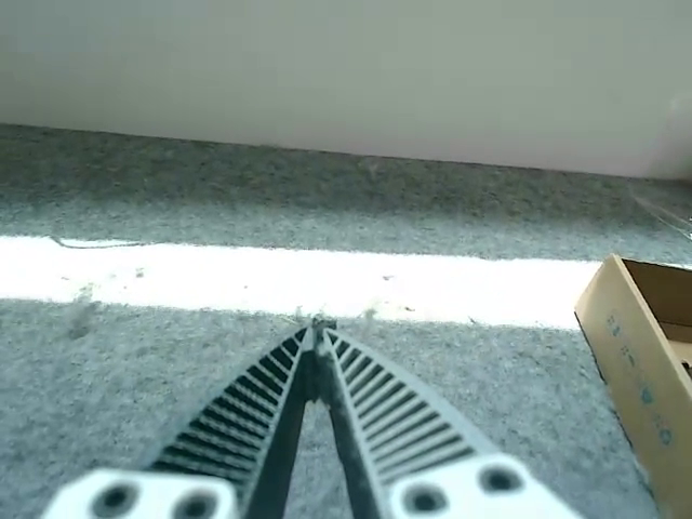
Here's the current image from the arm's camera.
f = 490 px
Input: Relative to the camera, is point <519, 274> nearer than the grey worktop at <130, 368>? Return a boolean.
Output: false
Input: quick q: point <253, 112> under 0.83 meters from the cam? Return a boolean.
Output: true
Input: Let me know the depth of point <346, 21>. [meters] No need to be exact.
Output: Maybe 0.39 meters.
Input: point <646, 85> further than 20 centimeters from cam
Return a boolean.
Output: true
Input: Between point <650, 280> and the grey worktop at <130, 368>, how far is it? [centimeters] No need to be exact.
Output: They're about 32 centimeters apart.
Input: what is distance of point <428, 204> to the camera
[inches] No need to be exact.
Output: Looks like 16 inches.
